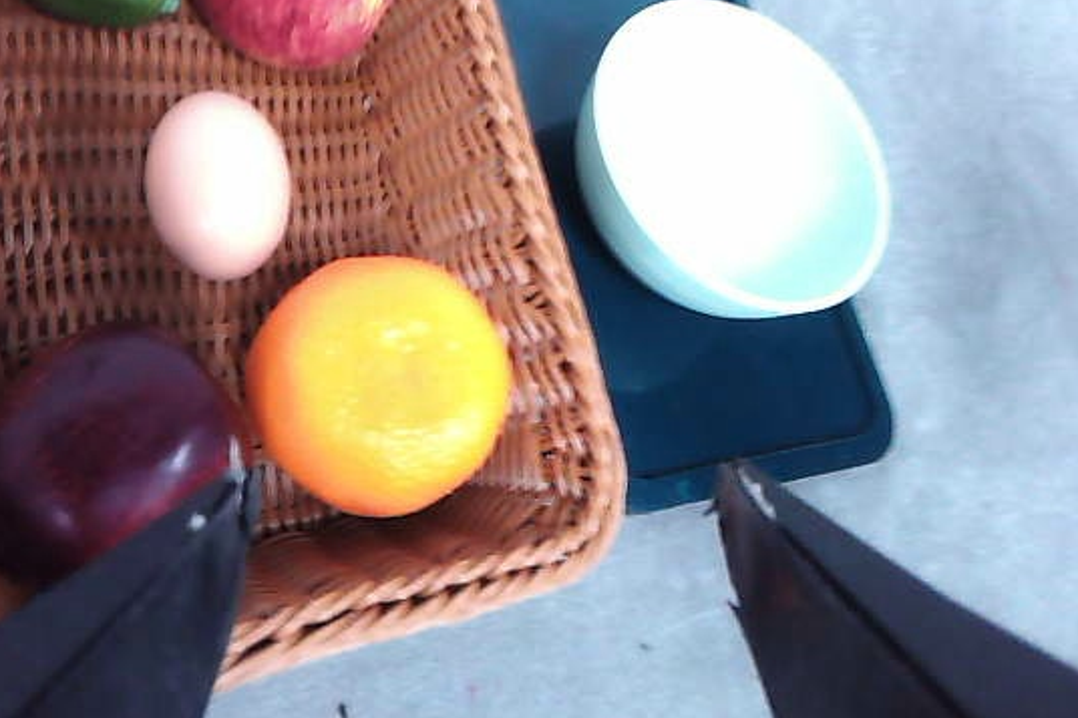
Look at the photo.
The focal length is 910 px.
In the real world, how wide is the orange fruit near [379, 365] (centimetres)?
Approximately 7.4 cm.
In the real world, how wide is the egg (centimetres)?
Approximately 4.3 cm.
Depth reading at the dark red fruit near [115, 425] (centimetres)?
About 21.7 cm.
